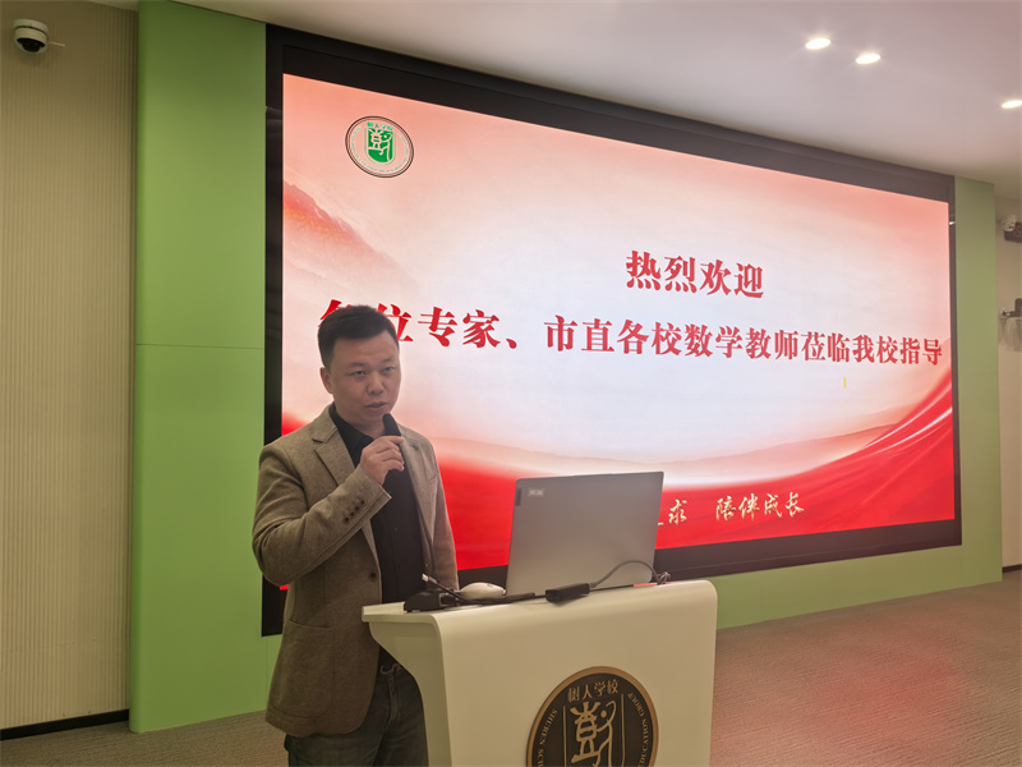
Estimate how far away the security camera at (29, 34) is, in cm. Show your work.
Opposite edges: (13, 39), (49, 39)
Real span ~ 16.1 cm
Apparent span = 49 - 13 = 36 px
Focal length ~ 800 px
Depth = focal length * real span / apparent span = 800 * 16.1 / 36 = 357.8 cm
